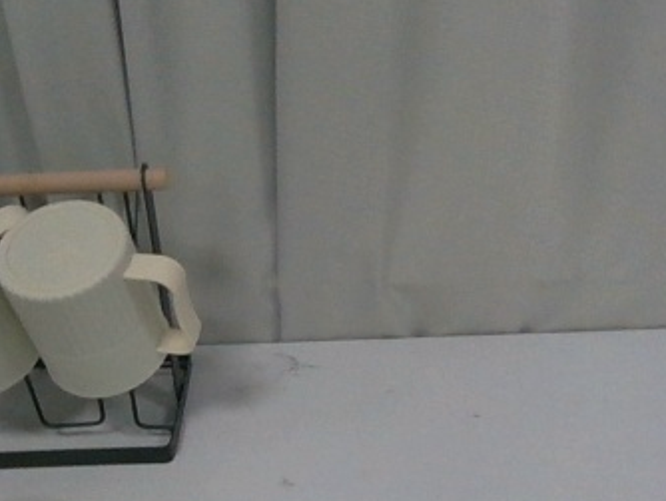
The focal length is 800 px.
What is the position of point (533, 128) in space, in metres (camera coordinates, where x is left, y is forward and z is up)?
(-0.136, 0.557, 0.082)

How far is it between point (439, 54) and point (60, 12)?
23.8 cm

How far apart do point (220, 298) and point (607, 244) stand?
29.9 centimetres

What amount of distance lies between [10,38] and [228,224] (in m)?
0.19

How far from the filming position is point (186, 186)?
1.866 ft

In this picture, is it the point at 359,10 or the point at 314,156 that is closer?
the point at 359,10

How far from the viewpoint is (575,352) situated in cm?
63.2

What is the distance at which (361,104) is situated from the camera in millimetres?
540

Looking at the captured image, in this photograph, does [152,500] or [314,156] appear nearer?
[152,500]

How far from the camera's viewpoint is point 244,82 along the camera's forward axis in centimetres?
53.2

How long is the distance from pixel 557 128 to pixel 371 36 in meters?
0.14

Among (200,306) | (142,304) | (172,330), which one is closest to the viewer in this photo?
(142,304)

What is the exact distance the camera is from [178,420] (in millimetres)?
541

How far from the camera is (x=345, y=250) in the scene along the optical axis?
0.60 metres

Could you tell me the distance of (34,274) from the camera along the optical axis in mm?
428

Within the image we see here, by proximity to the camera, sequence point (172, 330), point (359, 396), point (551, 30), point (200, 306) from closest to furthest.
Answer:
point (172, 330) < point (551, 30) < point (359, 396) < point (200, 306)

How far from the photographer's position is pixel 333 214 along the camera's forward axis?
0.58m

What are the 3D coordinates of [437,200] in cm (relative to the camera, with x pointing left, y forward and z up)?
(-7.5, 58.3, 3.5)

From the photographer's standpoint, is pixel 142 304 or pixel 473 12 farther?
pixel 473 12

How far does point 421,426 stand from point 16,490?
0.27 metres

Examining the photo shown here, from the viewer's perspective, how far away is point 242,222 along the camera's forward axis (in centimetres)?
58.6

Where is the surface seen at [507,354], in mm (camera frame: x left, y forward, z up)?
(-139, 631, -83)

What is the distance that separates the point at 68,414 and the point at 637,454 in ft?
1.27
